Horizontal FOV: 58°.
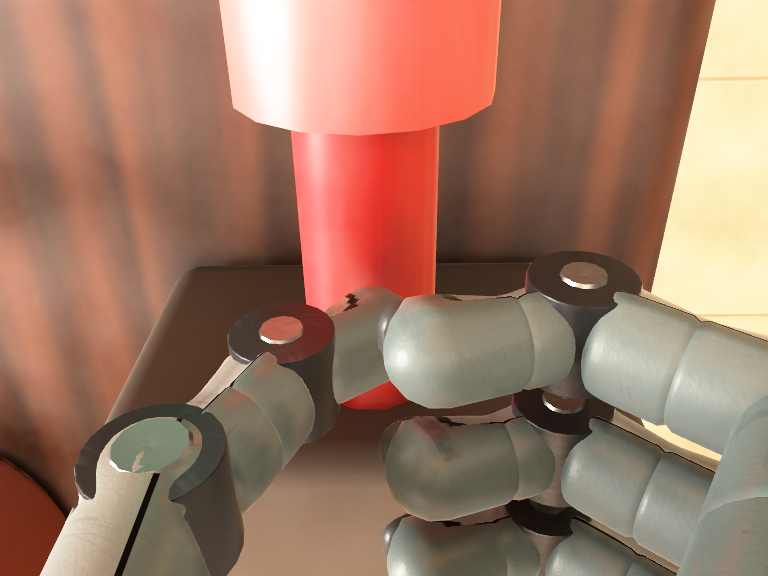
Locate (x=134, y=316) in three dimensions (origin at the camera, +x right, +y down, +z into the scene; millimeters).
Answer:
(-79, 9, 221)

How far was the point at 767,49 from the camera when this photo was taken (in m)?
0.949

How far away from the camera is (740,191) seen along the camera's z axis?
1060mm

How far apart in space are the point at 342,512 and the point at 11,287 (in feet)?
0.450

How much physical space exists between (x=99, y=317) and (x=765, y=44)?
100.8 cm

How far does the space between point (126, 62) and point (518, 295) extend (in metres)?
0.139

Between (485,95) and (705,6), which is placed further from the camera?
(705,6)

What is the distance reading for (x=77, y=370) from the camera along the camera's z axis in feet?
0.762

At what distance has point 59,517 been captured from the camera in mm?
261

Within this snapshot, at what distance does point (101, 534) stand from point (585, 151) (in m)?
0.159

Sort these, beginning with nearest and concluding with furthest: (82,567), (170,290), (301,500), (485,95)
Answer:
1. (82,567)
2. (485,95)
3. (301,500)
4. (170,290)

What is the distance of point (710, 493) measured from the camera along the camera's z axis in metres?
0.061

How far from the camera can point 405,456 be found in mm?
88

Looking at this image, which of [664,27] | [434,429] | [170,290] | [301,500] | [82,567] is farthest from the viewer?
[170,290]

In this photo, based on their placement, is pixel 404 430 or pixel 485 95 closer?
pixel 404 430

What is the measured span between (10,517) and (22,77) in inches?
5.92

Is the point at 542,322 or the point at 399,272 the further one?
the point at 399,272

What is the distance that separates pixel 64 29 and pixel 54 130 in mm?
28

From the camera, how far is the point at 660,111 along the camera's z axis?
0.607 ft

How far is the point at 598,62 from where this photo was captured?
0.583 ft

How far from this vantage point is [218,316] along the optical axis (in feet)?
0.594

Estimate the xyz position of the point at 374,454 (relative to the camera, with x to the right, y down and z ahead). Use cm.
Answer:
(-0.2, 3.4, 14.0)

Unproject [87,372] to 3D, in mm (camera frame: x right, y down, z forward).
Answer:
(-99, 28, 233)
